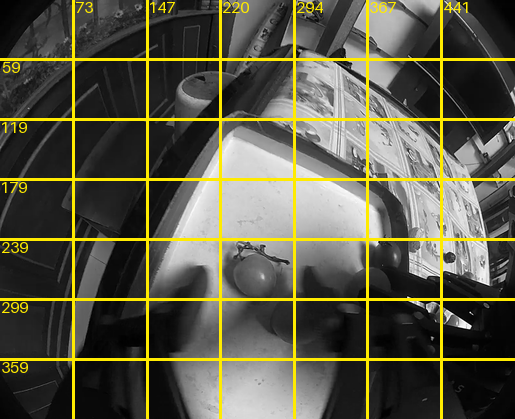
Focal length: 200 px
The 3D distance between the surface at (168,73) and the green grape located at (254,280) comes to one hundred twenty-four centimetres.
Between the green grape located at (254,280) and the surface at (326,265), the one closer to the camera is the green grape located at (254,280).
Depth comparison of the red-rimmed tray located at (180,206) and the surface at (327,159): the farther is the surface at (327,159).
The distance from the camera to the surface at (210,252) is thirteen centimetres.
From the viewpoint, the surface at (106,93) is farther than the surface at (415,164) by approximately twenty-three centimetres.
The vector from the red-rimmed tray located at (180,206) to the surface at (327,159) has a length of thirteen centimetres.
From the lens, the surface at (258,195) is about sixteen centimetres away.
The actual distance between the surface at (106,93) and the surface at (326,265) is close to ninety-one centimetres.
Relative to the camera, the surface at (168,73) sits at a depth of eighty-four centimetres.
